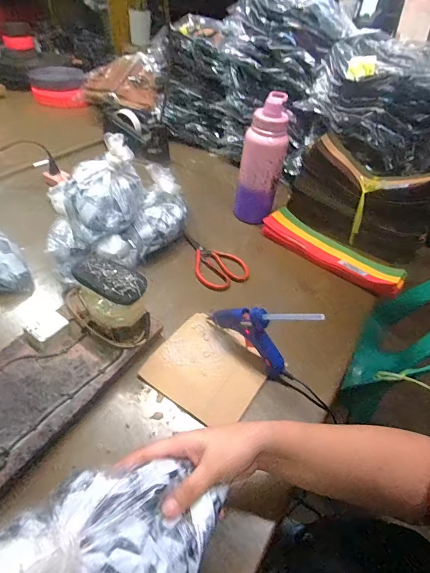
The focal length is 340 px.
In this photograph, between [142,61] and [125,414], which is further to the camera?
[142,61]

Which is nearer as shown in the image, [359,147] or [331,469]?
[331,469]

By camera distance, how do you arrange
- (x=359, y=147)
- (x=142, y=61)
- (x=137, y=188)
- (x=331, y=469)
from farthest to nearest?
1. (x=142, y=61)
2. (x=359, y=147)
3. (x=137, y=188)
4. (x=331, y=469)

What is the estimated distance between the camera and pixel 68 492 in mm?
277

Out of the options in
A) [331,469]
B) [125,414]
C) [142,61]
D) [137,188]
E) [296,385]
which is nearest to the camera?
[331,469]

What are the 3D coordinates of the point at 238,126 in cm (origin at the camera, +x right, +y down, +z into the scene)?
(6.6, -45.5, 96.4)

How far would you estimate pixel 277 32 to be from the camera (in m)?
0.793

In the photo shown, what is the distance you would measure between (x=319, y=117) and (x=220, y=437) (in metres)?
0.741

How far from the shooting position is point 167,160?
3.276 ft

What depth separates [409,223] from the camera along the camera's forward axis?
729mm

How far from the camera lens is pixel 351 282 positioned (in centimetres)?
69.0

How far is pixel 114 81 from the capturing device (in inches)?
45.16

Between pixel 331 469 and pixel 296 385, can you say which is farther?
pixel 296 385

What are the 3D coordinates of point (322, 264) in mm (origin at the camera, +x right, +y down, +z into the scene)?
(227, -46, 717)

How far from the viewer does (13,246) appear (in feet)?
1.950

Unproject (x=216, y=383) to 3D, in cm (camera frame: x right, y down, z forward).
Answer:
(0.2, 14.2, 49.7)

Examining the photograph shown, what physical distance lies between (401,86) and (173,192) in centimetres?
50.2

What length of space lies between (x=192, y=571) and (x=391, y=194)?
70.4 centimetres

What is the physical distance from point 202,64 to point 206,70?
0.018 meters

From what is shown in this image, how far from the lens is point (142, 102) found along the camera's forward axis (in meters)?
1.076

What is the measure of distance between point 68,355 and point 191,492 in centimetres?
26.8

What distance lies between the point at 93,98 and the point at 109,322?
35.98 inches

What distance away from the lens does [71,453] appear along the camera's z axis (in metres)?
0.409
